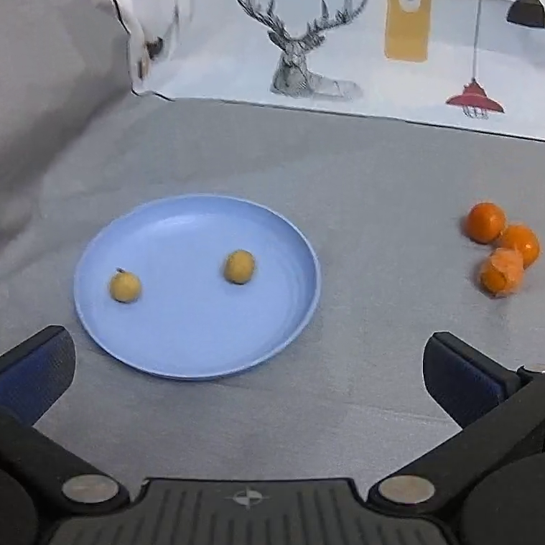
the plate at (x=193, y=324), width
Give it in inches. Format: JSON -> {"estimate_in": 7.8}
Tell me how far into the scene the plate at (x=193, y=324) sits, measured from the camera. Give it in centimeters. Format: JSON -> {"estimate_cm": 41.5}
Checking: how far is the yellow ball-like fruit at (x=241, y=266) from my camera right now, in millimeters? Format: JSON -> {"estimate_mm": 441}
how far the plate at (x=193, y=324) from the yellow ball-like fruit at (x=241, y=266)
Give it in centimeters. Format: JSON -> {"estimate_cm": 6.3}
